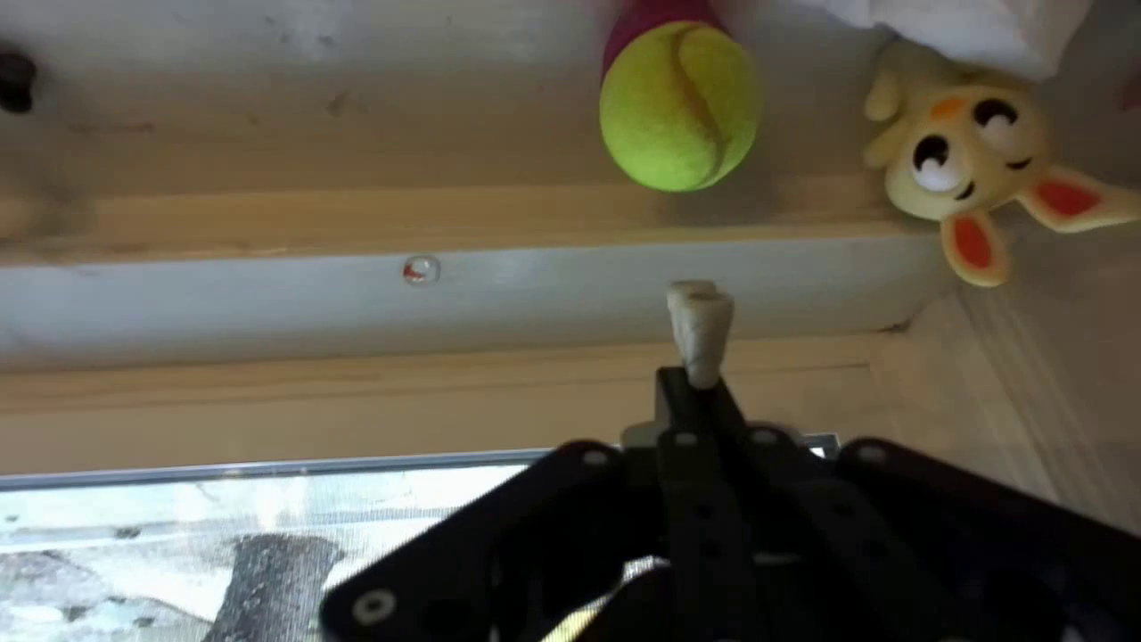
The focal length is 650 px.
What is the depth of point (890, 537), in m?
0.092
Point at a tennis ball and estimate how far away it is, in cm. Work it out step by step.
Position in the image: (680, 108)
Edges: (600, 106), (758, 106)
Size in pixels = 758 − 600 = 158 px
Actual size ≈ 6.0 cm
Distance from the camera = focal length × actual size ÷ size in pixels = 650 × 6.0 ÷ 158 = 24.7 cm
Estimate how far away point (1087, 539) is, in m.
0.098
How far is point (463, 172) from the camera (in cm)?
35.5
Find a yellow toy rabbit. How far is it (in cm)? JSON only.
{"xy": [967, 150], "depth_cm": 25.3}
